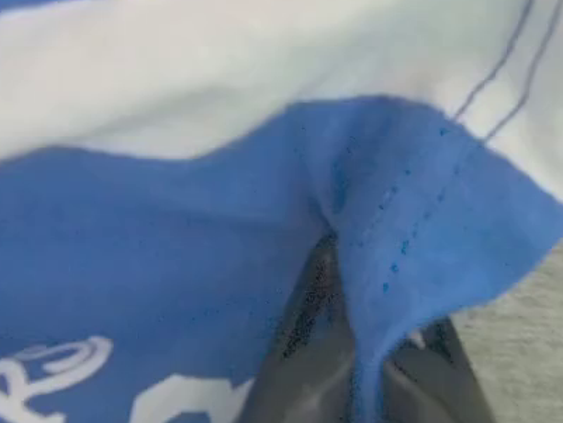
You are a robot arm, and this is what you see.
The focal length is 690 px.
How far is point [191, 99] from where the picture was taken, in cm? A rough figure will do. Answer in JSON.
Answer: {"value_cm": 9}
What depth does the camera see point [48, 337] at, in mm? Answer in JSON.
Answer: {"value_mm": 98}
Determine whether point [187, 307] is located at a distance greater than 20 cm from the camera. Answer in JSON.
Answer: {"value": false}
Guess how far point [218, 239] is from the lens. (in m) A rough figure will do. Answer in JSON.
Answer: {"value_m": 0.10}
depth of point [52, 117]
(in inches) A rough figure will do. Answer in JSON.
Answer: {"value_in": 4}
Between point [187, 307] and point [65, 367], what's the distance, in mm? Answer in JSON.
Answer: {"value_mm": 18}
